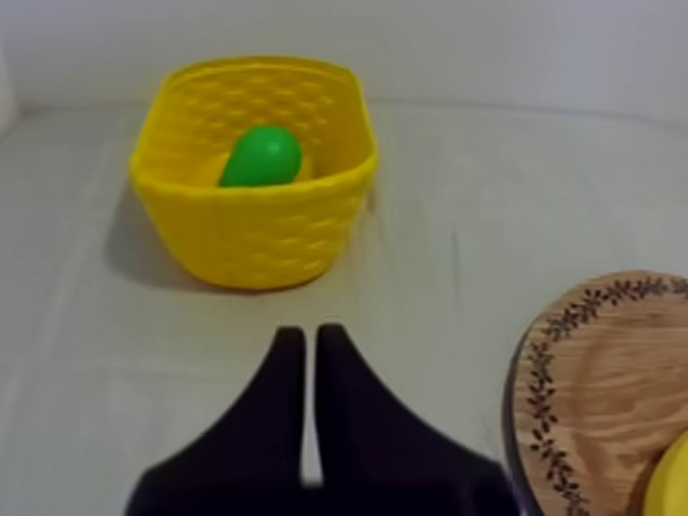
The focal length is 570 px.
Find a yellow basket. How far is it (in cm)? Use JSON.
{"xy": [256, 238], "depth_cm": 42.2}
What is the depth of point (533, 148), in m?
0.635
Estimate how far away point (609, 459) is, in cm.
33.5
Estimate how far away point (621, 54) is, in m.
0.632
